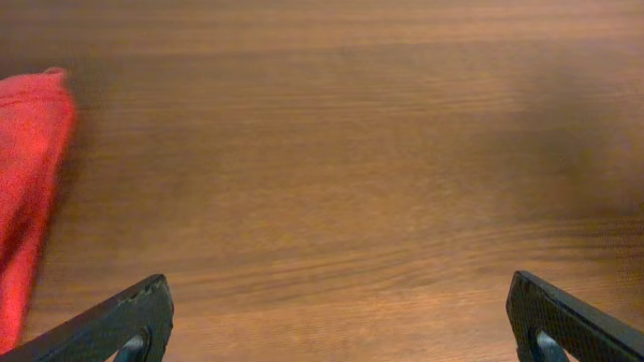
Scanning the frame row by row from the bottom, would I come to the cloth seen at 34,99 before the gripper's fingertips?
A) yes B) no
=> B) no
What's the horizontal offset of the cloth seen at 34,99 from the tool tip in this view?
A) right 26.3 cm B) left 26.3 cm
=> B) left 26.3 cm
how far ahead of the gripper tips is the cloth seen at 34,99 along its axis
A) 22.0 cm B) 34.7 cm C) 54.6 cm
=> A) 22.0 cm
